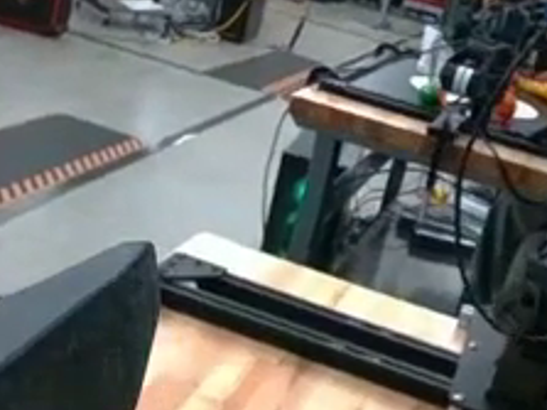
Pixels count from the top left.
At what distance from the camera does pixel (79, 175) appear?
3.37 m
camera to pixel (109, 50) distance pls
5.27 m
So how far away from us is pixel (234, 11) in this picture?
5.67 m
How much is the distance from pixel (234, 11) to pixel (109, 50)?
0.95 m
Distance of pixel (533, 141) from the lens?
1.77 m
